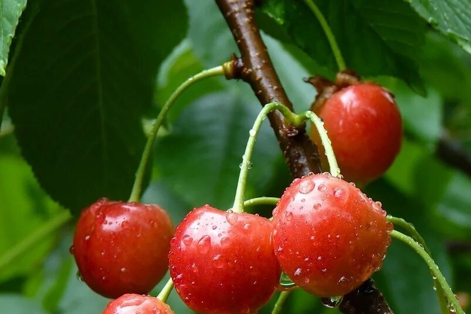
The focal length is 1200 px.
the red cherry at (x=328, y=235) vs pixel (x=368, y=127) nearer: the red cherry at (x=328, y=235)
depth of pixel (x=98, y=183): 0.294 meters
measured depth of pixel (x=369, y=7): 0.275 meters
